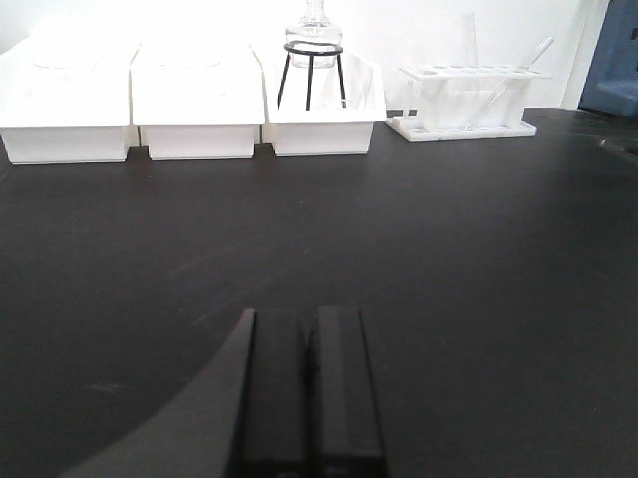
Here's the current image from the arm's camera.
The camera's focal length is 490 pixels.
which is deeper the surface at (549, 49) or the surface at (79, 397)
The surface at (549, 49)
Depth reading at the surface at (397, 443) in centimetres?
7.2 cm
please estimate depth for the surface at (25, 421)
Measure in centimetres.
27.5 cm
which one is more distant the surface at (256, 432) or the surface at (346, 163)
The surface at (346, 163)
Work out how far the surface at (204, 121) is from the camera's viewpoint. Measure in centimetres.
58.8 cm
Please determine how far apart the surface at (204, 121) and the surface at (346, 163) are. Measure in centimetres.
18.5 cm
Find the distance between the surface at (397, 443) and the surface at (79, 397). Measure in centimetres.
27.3 cm
